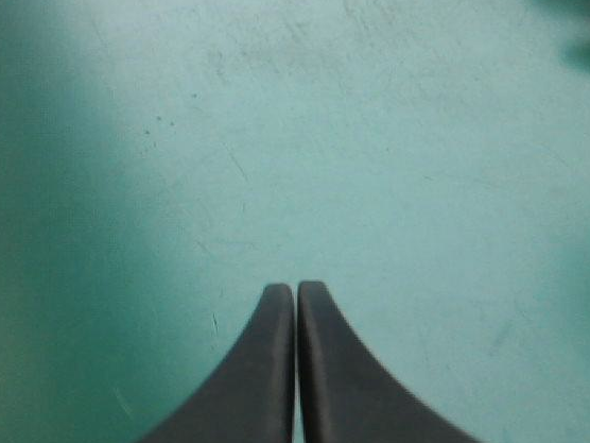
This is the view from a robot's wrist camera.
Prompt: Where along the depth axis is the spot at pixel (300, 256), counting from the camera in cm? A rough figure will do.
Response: 30 centimeters

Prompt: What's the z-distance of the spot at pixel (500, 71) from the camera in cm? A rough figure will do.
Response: 37 centimeters

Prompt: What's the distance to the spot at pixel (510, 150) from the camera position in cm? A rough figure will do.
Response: 33 centimeters

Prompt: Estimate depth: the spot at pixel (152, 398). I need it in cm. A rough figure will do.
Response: 26 centimeters

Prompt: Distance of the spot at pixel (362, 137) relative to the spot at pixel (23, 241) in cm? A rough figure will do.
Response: 21 centimeters

